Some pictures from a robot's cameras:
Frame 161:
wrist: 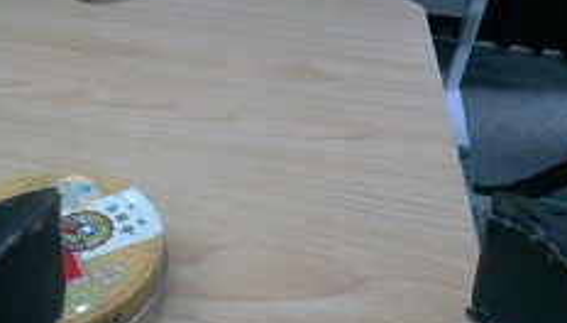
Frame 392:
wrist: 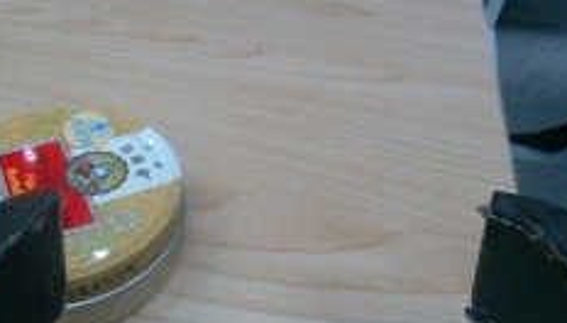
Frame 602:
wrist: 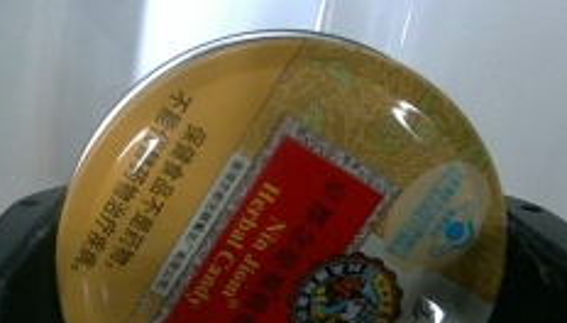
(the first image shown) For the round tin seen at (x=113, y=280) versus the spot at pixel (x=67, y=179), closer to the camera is the round tin seen at (x=113, y=280).
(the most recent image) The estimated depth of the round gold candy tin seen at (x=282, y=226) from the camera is 2.6in.
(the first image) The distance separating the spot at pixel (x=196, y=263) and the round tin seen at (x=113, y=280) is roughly 1.7in.
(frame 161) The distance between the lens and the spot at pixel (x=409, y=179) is 9.3in.
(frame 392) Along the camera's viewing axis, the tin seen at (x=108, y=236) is 4.9in out.
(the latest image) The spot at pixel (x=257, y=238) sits 2.6in from the camera.
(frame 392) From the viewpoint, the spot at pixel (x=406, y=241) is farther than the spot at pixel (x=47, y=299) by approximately 3.5in.
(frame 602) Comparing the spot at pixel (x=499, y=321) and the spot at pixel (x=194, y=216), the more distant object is the spot at pixel (x=499, y=321).
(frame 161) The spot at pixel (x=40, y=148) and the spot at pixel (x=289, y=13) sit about 9.3in from each other.
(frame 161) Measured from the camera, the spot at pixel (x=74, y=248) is 5.6in away.
